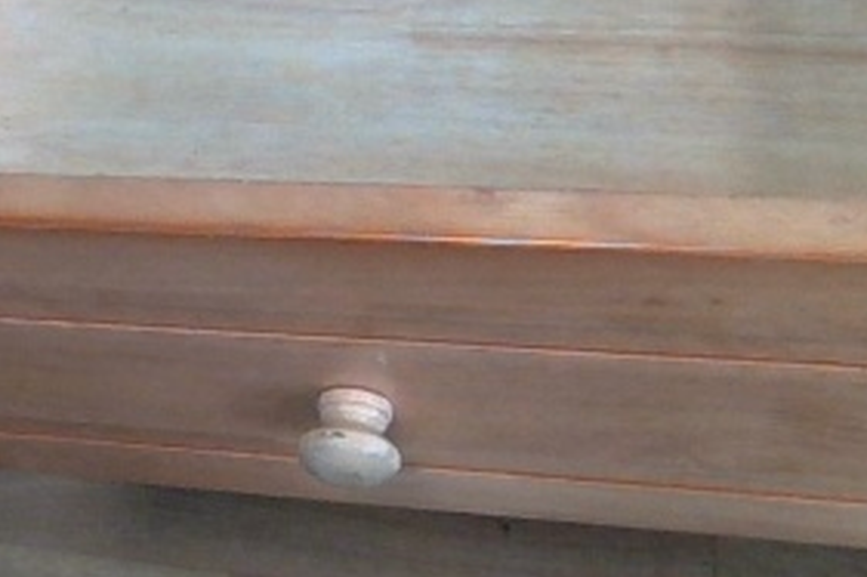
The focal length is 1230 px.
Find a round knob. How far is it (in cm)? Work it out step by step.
Location: (350, 452)
Opposite edges: (303, 438), (384, 438)
Apparent span = 384 − 303 = 81 px
True span ≈ 1.9 cm
Distance = focal length × true span / apparent span = 1230 × 1.9 / 81 = 28.9 cm
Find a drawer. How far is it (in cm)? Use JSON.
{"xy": [609, 57], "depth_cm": 38.8}
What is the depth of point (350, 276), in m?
0.249
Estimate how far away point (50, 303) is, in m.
0.283
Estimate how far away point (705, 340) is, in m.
0.249
